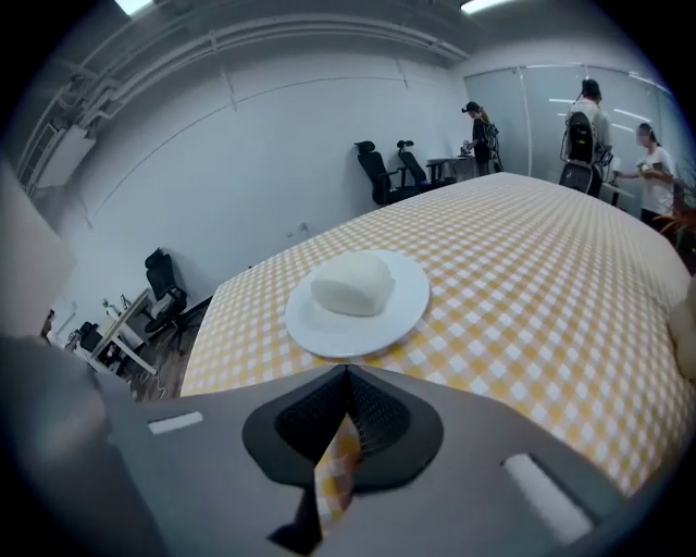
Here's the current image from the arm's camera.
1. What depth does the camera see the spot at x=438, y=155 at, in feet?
Around 7.2 feet.
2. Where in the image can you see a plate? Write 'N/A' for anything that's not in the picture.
x=373, y=333
